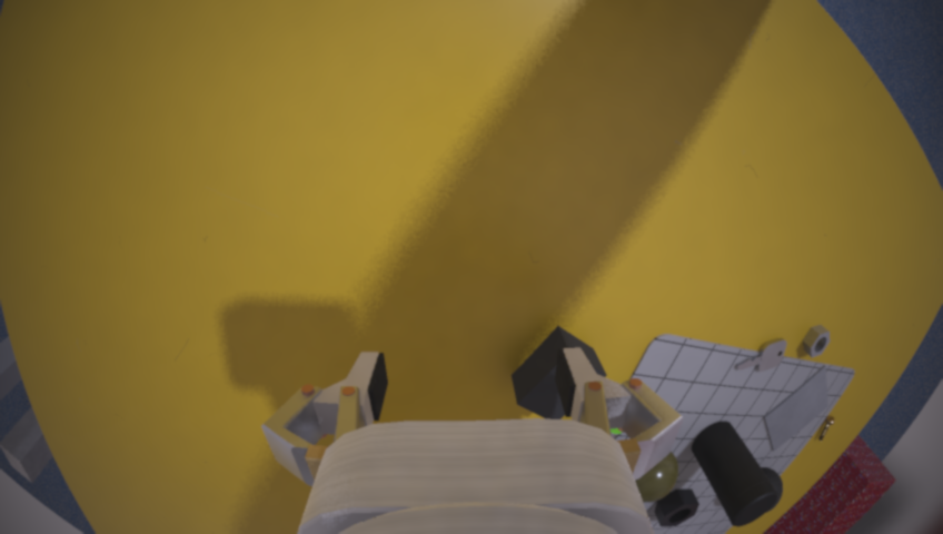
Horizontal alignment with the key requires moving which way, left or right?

Right.

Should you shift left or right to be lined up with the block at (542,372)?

Right.

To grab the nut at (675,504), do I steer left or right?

Right.

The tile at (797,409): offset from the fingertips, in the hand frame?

26.2 centimeters to the right, 10.1 centimeters down, 4.4 centimeters forward.

